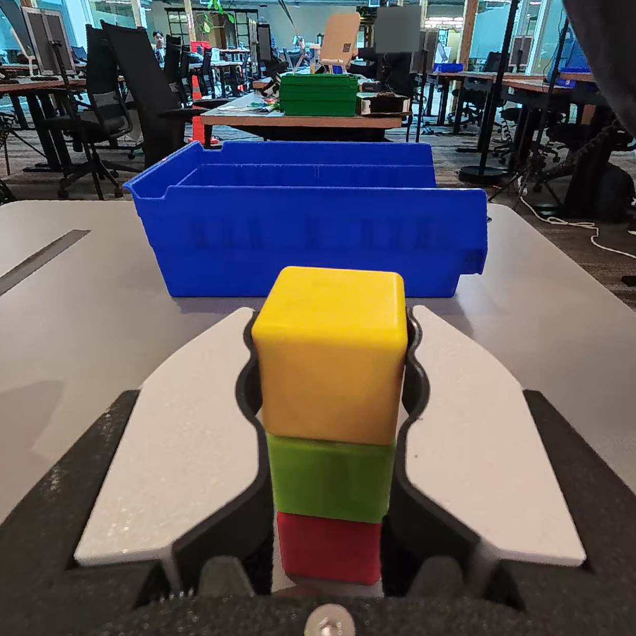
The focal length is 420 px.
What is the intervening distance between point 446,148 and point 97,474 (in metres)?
5.608

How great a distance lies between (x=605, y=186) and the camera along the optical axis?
2.698 m

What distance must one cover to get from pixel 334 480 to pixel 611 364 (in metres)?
0.267

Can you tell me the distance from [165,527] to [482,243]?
13.43 inches

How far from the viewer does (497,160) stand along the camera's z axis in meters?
4.439

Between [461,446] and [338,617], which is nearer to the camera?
[338,617]

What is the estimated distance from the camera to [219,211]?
1.113 feet

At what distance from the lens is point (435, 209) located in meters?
0.331

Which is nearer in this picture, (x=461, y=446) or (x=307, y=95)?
(x=461, y=446)

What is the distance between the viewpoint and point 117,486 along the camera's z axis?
2.77 inches

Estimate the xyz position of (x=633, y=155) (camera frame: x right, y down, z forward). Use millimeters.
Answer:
(2910, -1473, 3767)

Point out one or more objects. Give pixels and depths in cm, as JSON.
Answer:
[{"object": "grey table", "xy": [593, 410], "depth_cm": 25.4}, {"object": "yellow cube", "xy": [332, 351], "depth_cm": 10.9}, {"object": "blue bin", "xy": [313, 217], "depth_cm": 33.9}]

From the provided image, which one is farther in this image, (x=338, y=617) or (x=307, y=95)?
(x=307, y=95)

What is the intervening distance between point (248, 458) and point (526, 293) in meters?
0.386

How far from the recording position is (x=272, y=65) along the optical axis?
4.268 meters

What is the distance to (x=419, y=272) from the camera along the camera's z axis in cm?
36.8

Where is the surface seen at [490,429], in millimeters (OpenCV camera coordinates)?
(34, 22, 79)

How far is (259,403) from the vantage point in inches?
4.16
